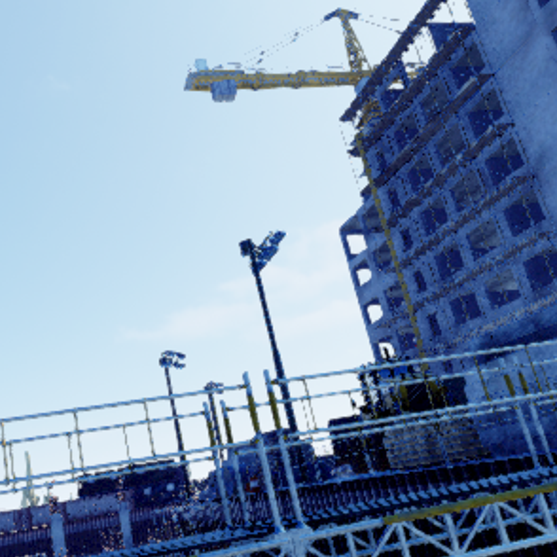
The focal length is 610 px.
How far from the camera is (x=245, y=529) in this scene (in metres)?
5.79

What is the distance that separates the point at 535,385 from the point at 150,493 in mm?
62342

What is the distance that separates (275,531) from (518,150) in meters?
49.1

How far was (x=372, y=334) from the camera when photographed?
208 feet

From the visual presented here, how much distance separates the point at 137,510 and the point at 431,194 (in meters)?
44.6

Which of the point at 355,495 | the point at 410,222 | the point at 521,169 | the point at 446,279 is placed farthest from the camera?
the point at 410,222

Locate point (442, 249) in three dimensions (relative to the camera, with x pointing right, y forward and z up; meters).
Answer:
(12.46, 53.38, 2.11)

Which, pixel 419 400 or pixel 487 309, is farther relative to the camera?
pixel 487 309

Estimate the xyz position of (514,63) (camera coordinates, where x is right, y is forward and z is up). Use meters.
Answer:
(14.84, 45.79, 14.05)

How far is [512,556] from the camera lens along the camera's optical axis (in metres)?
14.7

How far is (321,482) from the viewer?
77.0ft

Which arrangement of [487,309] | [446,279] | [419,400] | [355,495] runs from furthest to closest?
[446,279], [487,309], [419,400], [355,495]

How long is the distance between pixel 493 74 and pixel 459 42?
4309 mm

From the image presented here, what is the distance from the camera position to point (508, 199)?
154 ft

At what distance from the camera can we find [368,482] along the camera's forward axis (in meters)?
19.9

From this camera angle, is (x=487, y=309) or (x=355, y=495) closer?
(x=355, y=495)

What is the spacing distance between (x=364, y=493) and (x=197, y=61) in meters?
64.1

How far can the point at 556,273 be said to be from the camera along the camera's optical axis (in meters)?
47.5

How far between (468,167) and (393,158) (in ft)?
31.0

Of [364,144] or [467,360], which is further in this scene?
[364,144]

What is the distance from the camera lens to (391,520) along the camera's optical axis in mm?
5559

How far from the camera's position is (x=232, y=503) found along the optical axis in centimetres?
3236

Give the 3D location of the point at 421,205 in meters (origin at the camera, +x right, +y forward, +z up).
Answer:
(11.19, 55.30, 5.87)
